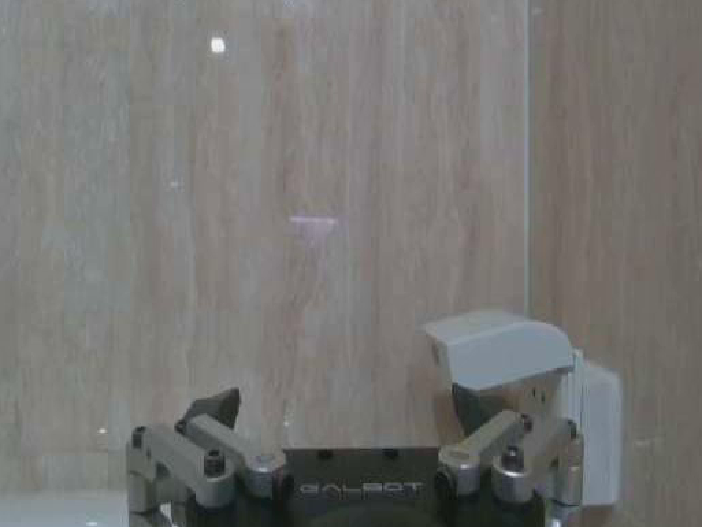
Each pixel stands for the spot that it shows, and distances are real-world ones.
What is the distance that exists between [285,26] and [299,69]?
41 millimetres

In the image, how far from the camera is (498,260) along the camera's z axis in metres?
0.504

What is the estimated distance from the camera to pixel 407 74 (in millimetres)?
512

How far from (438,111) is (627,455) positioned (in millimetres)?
317

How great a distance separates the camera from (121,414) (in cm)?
45.8

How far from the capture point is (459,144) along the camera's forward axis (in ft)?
1.679

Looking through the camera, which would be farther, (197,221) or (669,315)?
(197,221)

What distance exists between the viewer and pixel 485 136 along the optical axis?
0.516m

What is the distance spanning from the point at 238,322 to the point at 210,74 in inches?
8.29

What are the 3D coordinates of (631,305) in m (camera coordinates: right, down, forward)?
(0.244, 0.028, 0.395)

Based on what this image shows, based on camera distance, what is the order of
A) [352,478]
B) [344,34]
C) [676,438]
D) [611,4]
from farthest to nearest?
[344,34] > [611,4] > [676,438] > [352,478]

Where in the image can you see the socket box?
[526,388]

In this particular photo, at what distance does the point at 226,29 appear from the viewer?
1.622ft

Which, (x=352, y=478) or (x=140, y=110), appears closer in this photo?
(x=352, y=478)

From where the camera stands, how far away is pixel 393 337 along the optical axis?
486mm

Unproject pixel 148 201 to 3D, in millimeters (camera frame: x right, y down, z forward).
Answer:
(-223, -51, 474)

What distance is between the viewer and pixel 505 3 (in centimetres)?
53.3

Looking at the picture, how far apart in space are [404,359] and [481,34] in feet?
0.978
